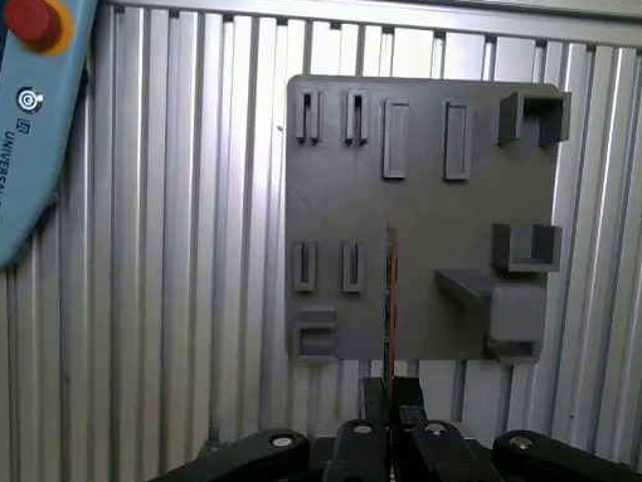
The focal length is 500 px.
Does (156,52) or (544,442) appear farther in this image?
(156,52)

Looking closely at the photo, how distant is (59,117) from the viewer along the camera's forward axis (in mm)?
348

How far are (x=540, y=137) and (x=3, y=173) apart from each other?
385 mm

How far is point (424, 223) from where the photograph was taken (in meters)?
0.380

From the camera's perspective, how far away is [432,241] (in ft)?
1.249

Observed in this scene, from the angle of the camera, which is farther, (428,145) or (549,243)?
(428,145)

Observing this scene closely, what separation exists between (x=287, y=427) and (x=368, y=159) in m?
0.223

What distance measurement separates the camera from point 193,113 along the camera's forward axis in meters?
0.383

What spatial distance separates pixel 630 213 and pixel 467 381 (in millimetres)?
188

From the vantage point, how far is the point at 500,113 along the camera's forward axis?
0.367 meters

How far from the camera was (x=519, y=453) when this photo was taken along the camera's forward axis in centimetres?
10.7

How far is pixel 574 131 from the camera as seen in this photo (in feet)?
1.243

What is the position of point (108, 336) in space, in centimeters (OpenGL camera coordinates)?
(-16.6, -7.5, -39.5)

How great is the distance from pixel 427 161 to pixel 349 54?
0.099 m

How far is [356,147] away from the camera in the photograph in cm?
37.6

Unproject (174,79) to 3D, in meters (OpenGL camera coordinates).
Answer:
(-0.109, 0.120, -0.383)

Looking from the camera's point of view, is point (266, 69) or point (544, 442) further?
point (266, 69)

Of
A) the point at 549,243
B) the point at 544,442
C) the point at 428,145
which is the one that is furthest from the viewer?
the point at 428,145

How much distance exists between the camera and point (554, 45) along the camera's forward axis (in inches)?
14.74

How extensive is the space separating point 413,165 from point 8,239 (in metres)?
0.295

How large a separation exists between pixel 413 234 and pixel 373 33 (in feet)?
0.505

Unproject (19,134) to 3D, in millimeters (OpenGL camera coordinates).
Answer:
(-203, 72, -349)

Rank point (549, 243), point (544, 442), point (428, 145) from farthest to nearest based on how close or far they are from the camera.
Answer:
point (428, 145) > point (549, 243) > point (544, 442)
